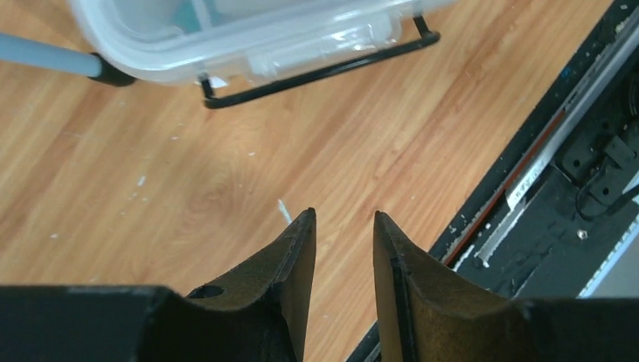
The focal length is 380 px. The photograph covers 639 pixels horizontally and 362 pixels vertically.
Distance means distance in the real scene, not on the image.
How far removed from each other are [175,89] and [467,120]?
0.22 meters

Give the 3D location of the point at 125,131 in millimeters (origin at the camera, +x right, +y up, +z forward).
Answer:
(-134, 34, 269)

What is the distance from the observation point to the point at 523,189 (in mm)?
309

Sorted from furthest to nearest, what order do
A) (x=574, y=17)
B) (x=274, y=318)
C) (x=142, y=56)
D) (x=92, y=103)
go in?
1. (x=574, y=17)
2. (x=92, y=103)
3. (x=142, y=56)
4. (x=274, y=318)

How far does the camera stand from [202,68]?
15.2cm

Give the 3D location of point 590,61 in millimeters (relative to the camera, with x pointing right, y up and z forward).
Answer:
(236, 104, 308)

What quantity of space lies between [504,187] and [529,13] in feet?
0.47

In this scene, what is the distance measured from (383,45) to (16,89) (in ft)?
0.81

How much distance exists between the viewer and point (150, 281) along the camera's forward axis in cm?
28.7

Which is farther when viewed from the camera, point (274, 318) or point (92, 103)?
point (92, 103)

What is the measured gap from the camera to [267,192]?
0.938ft

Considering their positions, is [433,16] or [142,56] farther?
[433,16]

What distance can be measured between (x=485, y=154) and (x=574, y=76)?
10.7 centimetres

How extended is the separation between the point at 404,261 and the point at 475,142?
0.770ft

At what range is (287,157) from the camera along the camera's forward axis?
11.16 inches

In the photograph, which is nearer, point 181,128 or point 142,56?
point 142,56

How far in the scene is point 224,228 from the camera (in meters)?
0.29

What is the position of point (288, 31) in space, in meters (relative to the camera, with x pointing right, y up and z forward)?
(-0.012, 0.060, 0.150)

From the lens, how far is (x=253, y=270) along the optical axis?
8.9 cm

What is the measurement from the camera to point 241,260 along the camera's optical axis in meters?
0.29

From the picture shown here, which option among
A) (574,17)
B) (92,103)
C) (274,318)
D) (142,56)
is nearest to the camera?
(274,318)

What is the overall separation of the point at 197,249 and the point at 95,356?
0.27 m

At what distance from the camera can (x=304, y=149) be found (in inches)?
11.18
